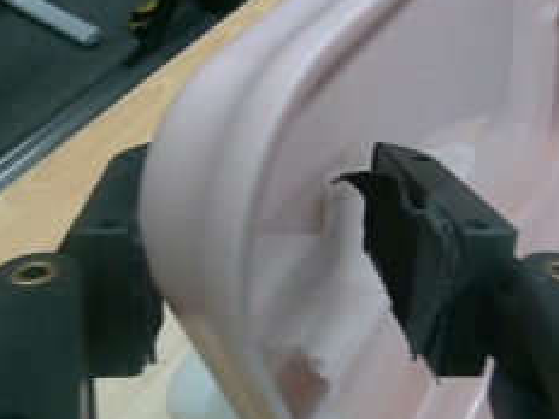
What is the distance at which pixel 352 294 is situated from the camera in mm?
154

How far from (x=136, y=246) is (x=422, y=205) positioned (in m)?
0.050

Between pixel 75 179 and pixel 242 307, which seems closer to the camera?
pixel 242 307

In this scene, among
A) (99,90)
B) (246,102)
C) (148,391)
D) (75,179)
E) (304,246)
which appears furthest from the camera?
(99,90)

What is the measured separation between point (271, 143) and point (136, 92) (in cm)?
41.0

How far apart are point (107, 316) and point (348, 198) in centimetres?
7.8

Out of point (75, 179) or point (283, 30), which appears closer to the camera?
point (283, 30)

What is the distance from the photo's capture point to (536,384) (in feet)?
0.241

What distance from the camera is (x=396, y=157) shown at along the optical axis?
4.40 inches

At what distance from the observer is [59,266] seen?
73 millimetres

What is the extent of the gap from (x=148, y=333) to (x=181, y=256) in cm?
1.8

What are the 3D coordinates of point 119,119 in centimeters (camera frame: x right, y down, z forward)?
(-13.5, -7.6, 42.9)

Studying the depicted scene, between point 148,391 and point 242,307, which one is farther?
point 148,391

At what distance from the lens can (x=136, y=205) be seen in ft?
0.276

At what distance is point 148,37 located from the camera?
58.54 inches

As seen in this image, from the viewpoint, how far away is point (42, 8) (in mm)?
1571

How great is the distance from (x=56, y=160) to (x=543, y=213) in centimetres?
33.3

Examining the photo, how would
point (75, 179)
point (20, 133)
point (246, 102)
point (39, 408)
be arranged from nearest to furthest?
1. point (39, 408)
2. point (246, 102)
3. point (75, 179)
4. point (20, 133)

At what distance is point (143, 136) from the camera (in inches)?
16.50

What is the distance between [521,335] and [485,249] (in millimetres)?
14

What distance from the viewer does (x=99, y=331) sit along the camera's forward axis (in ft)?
0.266

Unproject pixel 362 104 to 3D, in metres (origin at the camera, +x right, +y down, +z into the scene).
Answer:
(0.021, -0.027, 0.138)

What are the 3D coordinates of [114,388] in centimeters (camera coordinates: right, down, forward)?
(-9.6, 10.4, 29.6)
